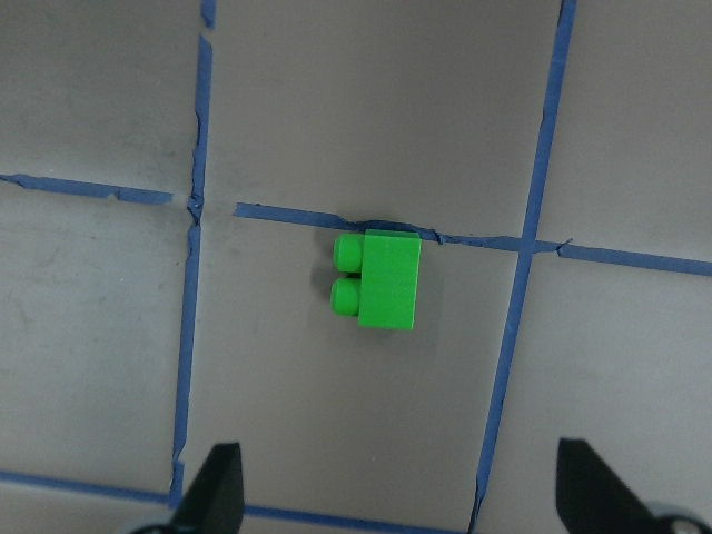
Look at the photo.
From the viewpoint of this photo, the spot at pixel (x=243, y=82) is 35 centimeters away.
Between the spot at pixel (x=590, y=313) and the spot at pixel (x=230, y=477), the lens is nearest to the spot at pixel (x=230, y=477).
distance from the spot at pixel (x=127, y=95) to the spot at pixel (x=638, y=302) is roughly 39 centimeters
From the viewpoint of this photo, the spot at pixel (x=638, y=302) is 38 centimeters away.
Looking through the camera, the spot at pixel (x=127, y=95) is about 36 centimeters away.
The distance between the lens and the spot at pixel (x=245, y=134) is 36 centimeters.
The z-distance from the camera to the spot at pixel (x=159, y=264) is 38 centimeters.
